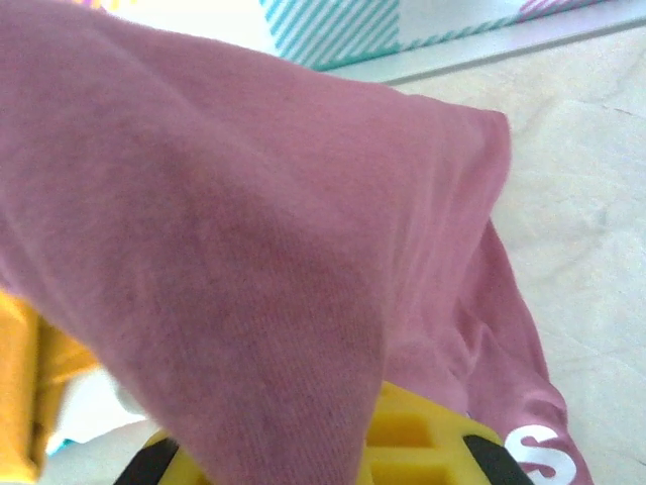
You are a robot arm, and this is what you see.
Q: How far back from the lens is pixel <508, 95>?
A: 26.2 cm
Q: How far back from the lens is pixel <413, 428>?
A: 6.8 cm
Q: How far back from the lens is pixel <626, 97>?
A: 24.9 cm
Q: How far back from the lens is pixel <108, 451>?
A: 24.9 cm
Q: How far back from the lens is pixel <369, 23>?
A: 27.1 cm
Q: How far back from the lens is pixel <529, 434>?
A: 19.7 cm
